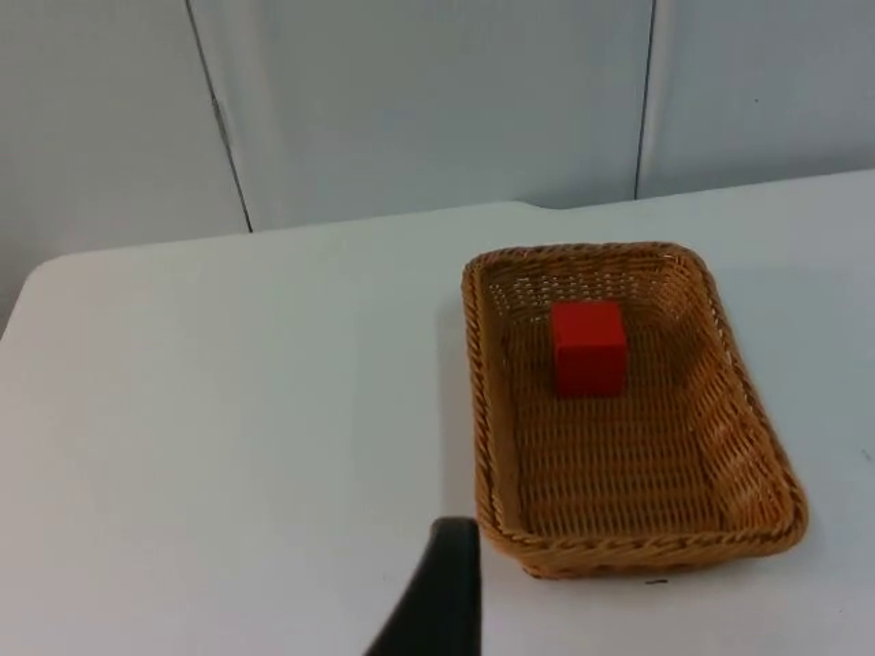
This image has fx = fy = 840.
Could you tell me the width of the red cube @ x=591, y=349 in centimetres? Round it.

~5 cm.

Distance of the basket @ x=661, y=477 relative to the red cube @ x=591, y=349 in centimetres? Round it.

~10 cm.

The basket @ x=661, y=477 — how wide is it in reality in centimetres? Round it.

~19 cm.

